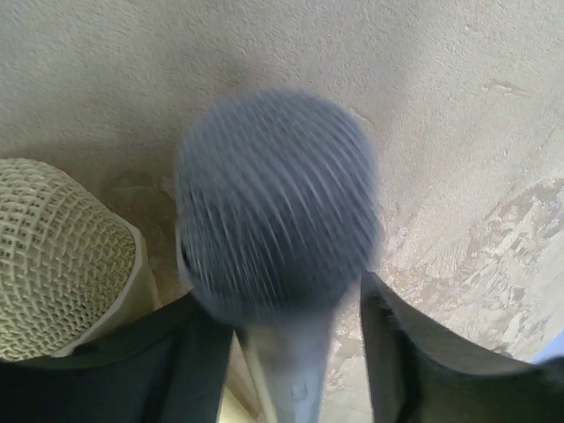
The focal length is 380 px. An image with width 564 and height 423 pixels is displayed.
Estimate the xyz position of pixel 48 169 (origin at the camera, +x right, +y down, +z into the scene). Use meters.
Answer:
(-0.058, -0.010, 0.100)

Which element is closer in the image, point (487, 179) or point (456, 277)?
point (487, 179)

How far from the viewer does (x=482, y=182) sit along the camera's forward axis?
0.573 feet

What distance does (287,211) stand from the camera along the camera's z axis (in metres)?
0.103

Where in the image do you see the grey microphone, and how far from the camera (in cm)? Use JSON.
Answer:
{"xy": [279, 204], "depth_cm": 10.2}

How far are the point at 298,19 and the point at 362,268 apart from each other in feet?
0.251

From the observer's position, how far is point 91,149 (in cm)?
11.2

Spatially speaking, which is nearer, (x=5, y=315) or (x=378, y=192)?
(x=5, y=315)

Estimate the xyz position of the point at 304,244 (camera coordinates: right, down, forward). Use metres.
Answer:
(0.006, 0.009, 0.105)

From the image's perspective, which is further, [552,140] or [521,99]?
[552,140]

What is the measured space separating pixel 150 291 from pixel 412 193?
113mm

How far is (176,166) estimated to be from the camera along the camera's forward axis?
12.1 cm

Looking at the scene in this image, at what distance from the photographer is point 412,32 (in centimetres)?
11.8

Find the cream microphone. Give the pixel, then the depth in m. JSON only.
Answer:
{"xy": [28, 247], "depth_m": 0.087}

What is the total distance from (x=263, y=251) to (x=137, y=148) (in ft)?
0.160

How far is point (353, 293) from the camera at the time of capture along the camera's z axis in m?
0.120

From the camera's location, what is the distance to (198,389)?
100mm

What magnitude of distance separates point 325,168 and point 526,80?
103 mm

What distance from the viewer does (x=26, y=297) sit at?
8.8cm
